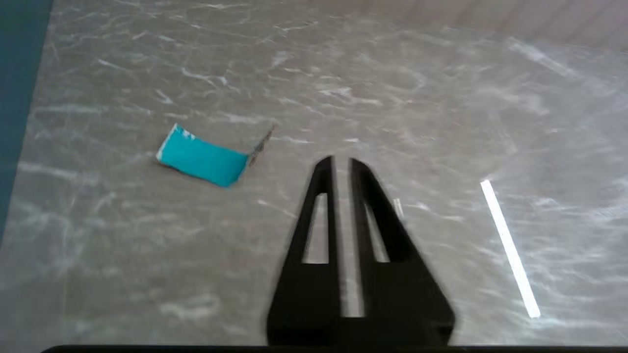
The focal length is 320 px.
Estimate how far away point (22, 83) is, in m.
0.285
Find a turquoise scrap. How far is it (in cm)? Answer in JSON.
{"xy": [203, 160], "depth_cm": 29.9}
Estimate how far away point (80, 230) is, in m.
0.244
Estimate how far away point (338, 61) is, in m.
0.413
